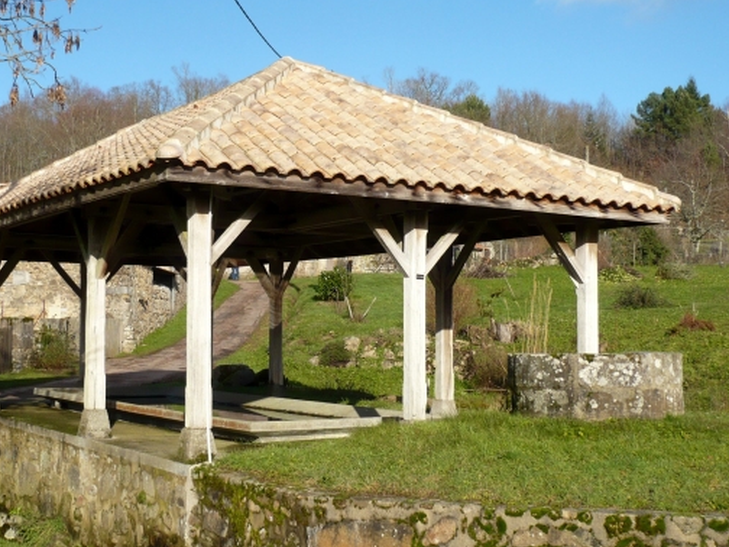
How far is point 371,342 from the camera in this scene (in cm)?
2046

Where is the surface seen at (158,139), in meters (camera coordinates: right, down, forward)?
(-1.74, -1.13, 7.99)

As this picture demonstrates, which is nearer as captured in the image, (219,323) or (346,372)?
(346,372)

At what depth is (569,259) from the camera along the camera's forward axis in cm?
912

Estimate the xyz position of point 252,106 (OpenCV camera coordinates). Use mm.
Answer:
(-1008, -1503, 8542)

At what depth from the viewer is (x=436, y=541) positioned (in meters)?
5.52

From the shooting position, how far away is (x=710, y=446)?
22.9 feet

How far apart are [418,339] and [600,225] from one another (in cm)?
235

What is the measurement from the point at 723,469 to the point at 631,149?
2117 inches

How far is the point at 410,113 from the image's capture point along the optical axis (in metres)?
9.69

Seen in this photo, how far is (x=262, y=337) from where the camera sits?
90.3ft

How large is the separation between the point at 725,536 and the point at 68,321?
2425cm

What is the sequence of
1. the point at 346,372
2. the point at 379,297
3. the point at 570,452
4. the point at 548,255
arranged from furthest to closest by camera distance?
the point at 548,255 → the point at 379,297 → the point at 346,372 → the point at 570,452

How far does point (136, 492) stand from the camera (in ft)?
24.1

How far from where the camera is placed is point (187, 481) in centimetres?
673

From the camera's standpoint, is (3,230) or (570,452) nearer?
(570,452)

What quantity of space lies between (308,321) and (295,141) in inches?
675

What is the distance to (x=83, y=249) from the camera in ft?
30.2

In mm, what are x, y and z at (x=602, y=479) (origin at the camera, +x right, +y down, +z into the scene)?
(1443, 1253, 5982)

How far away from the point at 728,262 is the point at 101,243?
30380 mm

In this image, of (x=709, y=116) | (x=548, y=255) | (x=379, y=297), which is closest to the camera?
(x=379, y=297)

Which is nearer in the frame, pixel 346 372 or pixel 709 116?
pixel 346 372

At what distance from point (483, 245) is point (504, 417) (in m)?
31.1
